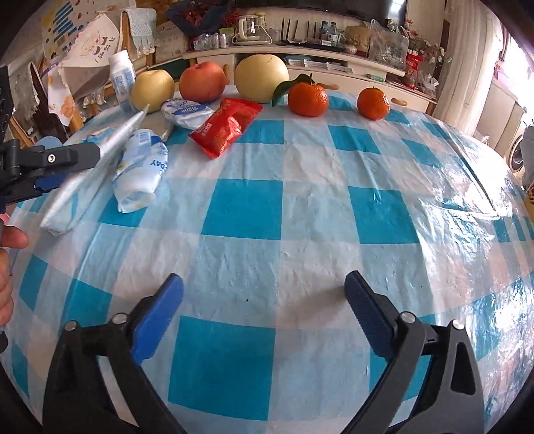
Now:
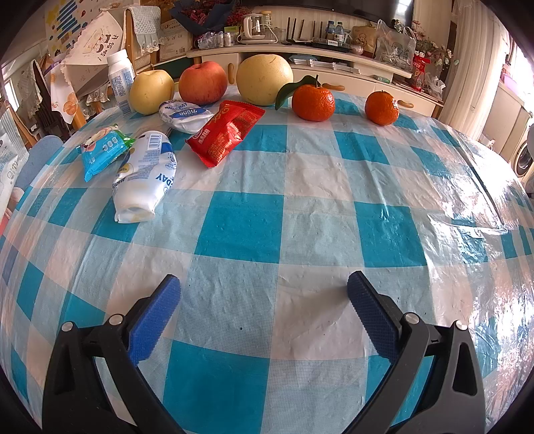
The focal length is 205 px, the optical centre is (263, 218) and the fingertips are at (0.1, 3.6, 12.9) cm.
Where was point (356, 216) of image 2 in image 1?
[351, 198]
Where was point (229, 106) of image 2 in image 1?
[230, 103]
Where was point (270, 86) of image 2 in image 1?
[267, 84]
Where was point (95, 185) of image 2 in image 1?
[100, 179]
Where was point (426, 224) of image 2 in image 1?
[417, 206]
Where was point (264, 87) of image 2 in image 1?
[261, 85]
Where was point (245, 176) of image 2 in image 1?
[247, 165]
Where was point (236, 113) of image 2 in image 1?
[236, 108]
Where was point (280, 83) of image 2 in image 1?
[277, 81]
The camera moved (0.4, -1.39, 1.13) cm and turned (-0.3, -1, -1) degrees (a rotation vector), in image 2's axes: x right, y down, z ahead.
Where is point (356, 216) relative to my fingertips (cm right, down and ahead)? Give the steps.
Match in image 1: (351, 198)
Lens distortion: small
Corrected for the turn = (351, 198) rotated by (0.3, 1, 1) degrees = (356, 198)
Parallax in y = 198 − 216 = -18 px
Pixels from centre = 198 − 218 = -20 px
Depth = (focal length × move down − pixels from centre × move ahead) / parallax = (205 × (-1.39) − (-20) × 1.13) / (-18) = (-284.95 − (-22.6)) / (-18) = -262.35 / (-18) = 14.6 cm
Right of the camera ≈ 7.2 cm
Down from the camera ≈ -0.1 cm
From the fingertips = (right, down, depth) − fingertips = (7.2, -0.1, 14.6) − (0.1, 3.6, 12.9) = (7.1, -3.7, 1.7) cm
Between the fingers? no
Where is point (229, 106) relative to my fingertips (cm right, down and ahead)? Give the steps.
Match in image 1: (230, 103)
Lens distortion: too large to triangulate
Depth ≈ 18.1 cm
Right of the camera ≈ -3.4 cm
Down from the camera ≈ -11.1 cm
From the fingertips = (right, down, depth) − fingertips = (-3.4, -11.1, 18.1) − (0.1, 3.6, 12.9) = (-3.5, -14.7, 5.2) cm
Between the fingers? no
